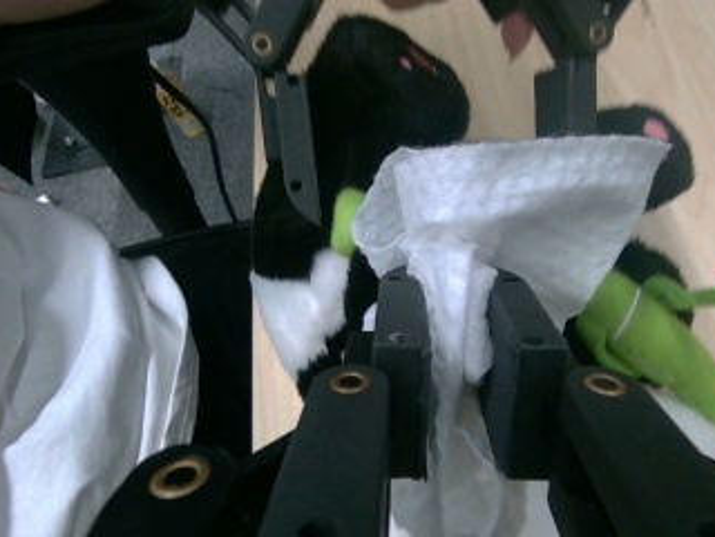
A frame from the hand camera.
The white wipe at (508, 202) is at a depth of 0.090m.
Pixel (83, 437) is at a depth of 0.280m.
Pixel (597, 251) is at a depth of 0.107m.
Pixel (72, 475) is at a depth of 0.272m.
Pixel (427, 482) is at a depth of 0.085m.
